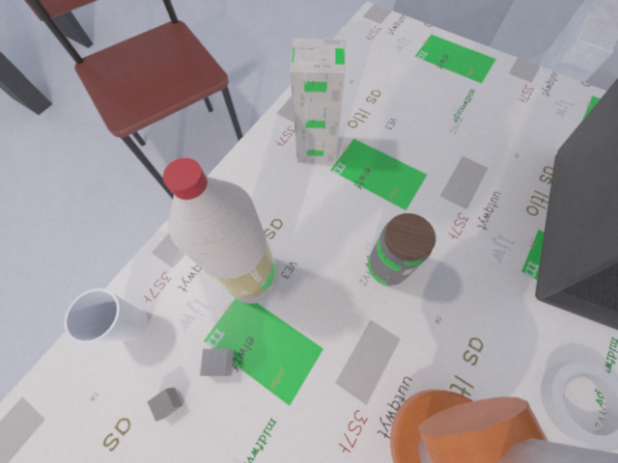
**Question:** Farther one, the bottle located at 220,231 or the block located at 164,403?
**Answer:** The block.

**Question:** How far do you reckon the cube located at 216,362 is from the box located at 317,97? Give it in centimetres.
**Answer:** 41.3 cm.

**Question:** Camera distance of the cube located at 216,362? Give it in centimetres.
**Answer:** 44.6 cm.

**Question:** What's the depth to pixel 590,292? Give it in centimetres.
**Answer:** 50.0 cm.

